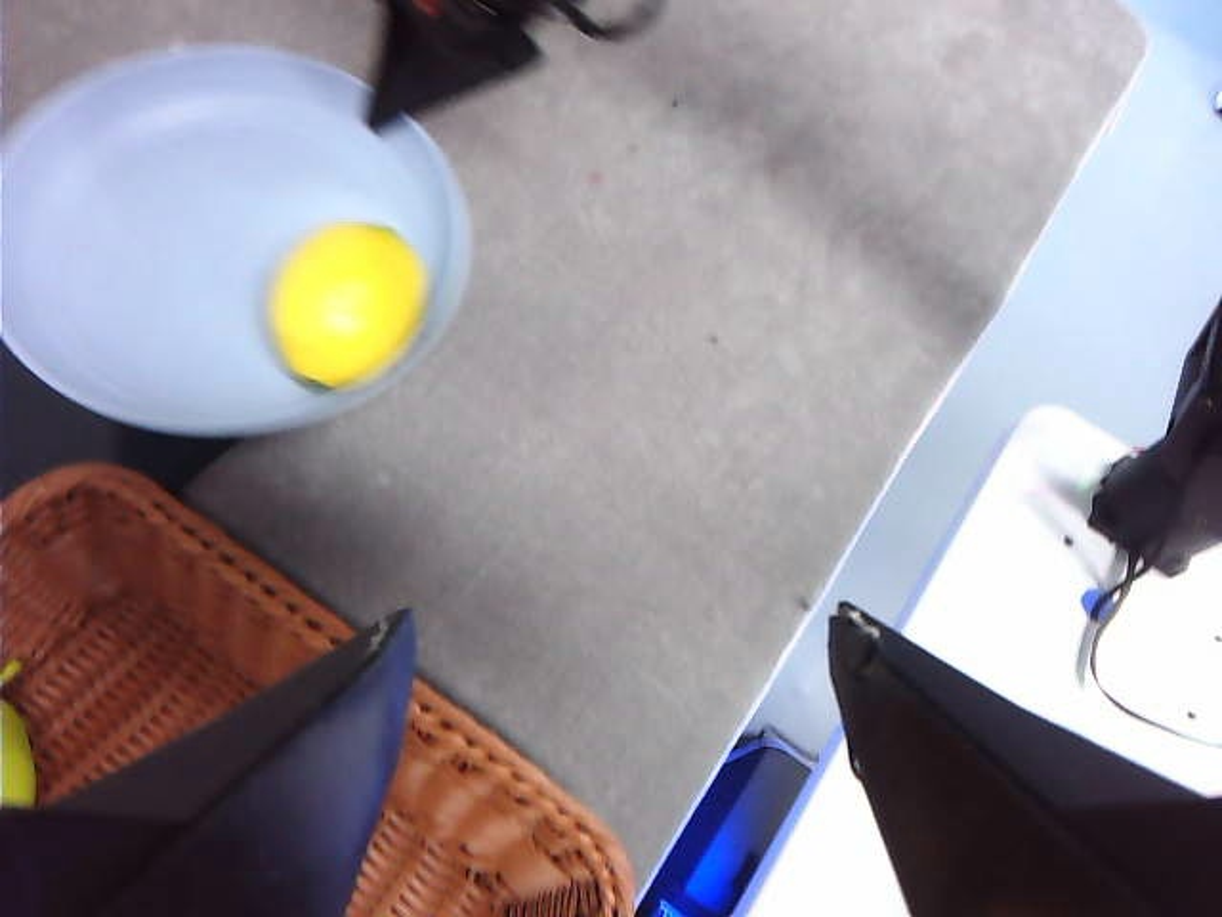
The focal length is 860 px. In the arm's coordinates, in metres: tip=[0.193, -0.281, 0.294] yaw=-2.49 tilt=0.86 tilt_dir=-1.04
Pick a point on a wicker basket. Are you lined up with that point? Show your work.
Wicker basket: pixel (174, 652)
Going straight down, the gripper lands at: (546, 808)
Offset right in the image: about -0.162 m
Offset up in the image: about 0.067 m
Image right, in the arm's axes = (cos(yaw), sin(yaw)) = (cos(-2.49), sin(-2.49)) = (-0.795, -0.606)
Image up, in the arm's axes = (-sin(yaw), cos(yaw)) = (0.606, -0.795)
Move = offset right * image right + offset up * image up = -0.162 * (-0.795, -0.606) + 0.067 * (0.606, -0.795) = (0.169, 0.045) m
Target = tip + move = (0.193, -0.281) + (0.169, 0.045) = (0.362, -0.236) m
Distance to move = sqrt(0.169^2 + 0.045^2) = 0.175 m
Lined up (within 0.02 m)? 0.175 >= 0.02, so no
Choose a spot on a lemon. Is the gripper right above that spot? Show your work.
Lemon: pixel (346, 304)
Going straight down, the gripper lands at: (546, 808)
Offset right in the image: about -0.105 m
Offset up in the image: about 0.225 m
Image right, in the arm's axes = (cos(yaw), sin(yaw)) = (cos(-2.49), sin(-2.49)) = (-0.795, -0.606)
Image up, in the arm's axes = (-sin(yaw), cos(yaw)) = (0.606, -0.795)
Move = offset right * image right + offset up * image up = -0.105 * (-0.795, -0.606) + 0.225 * (0.606, -0.795) = (0.220, -0.115) m
Target = tip + move = (0.193, -0.281) + (0.220, -0.115) = (0.413, -0.396) m
Distance to move = sqrt(0.220^2 + (-0.115)^2) = 0.248 m
Lined up (within 0.02 m)? 0.248 >= 0.02, so no
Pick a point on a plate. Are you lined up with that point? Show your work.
Plate: pixel (155, 213)
Going straight down, the gripper lands at: (546, 808)
Offset right in the image: about -0.219 m
Offset up in the image: about 0.299 m
Image right, in the arm's axes = (cos(yaw), sin(yaw)) = (cos(-2.49), sin(-2.49)) = (-0.795, -0.606)
Image up, in the arm's axes = (-sin(yaw), cos(yaw)) = (0.606, -0.795)
Move = offset right * image right + offset up * image up = -0.219 * (-0.795, -0.606) + 0.299 * (0.606, -0.795) = (0.355, -0.105) m
Target = tip + move = (0.193, -0.281) + (0.355, -0.105) = (0.548, -0.386) m
Distance to move = sqrt(0.355^2 + (-0.105)^2) = 0.370 m
Lined up (within 0.02 m)? 0.370 >= 0.02, so no
